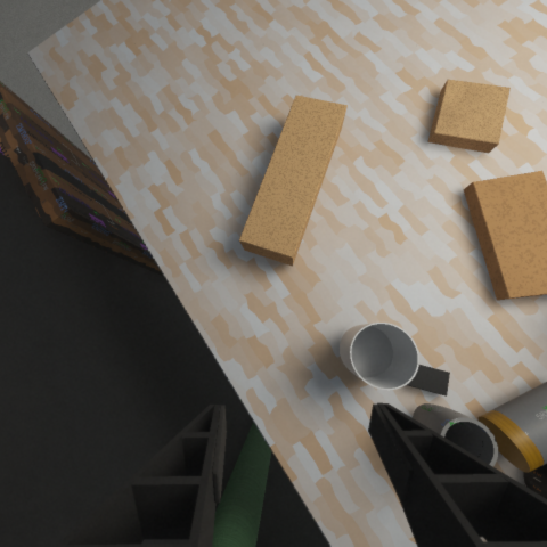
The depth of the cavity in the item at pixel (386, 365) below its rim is 70 mm.
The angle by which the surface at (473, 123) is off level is 0°.
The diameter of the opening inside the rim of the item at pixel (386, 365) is 65 mm.
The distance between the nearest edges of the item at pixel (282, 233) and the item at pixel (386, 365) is 112 mm.
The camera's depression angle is 78°.
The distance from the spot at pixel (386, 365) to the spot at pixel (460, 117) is 348 mm.
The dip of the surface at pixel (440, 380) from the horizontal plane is 0°.
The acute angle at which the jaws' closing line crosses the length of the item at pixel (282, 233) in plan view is 69°.
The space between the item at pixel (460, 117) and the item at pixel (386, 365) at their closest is 276 mm.
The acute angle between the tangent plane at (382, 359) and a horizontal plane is 0°.
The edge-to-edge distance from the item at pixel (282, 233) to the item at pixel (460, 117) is 122 mm.
